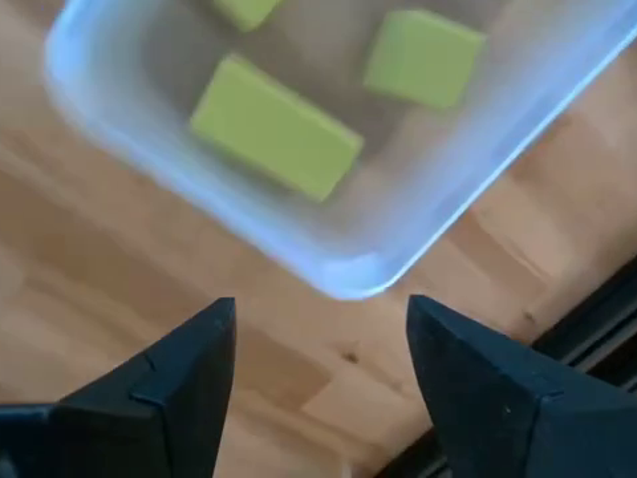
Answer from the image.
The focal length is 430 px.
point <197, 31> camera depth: 169 millimetres
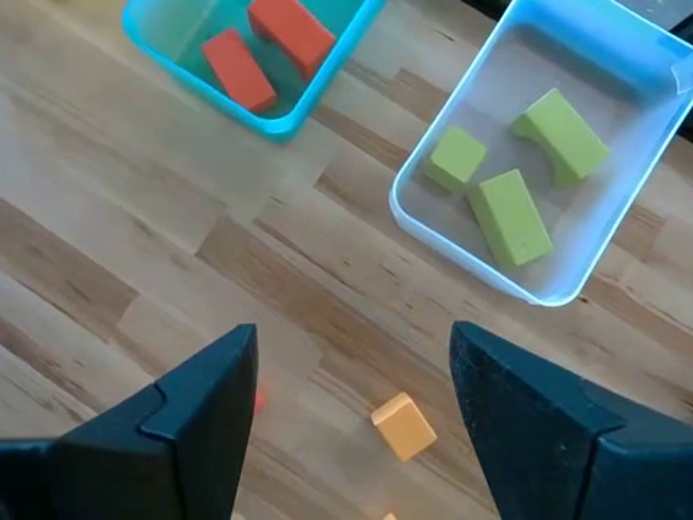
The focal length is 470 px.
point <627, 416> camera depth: 66 millimetres
